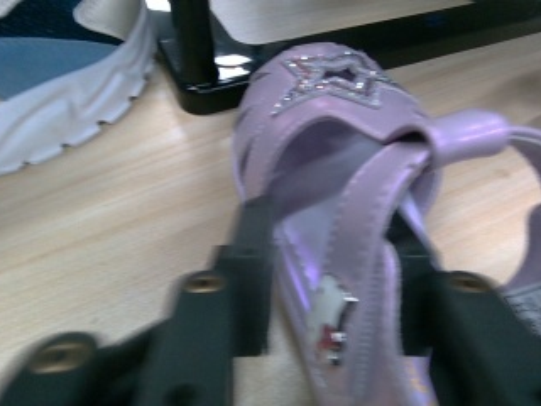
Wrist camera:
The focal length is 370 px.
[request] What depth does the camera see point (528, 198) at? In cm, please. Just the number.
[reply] 15.5
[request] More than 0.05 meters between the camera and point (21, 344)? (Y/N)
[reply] Y
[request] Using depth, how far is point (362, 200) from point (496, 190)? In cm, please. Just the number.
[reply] 12.0
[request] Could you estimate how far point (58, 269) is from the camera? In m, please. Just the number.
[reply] 0.128
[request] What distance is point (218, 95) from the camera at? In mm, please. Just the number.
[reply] 171
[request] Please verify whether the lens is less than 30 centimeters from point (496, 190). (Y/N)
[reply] Y
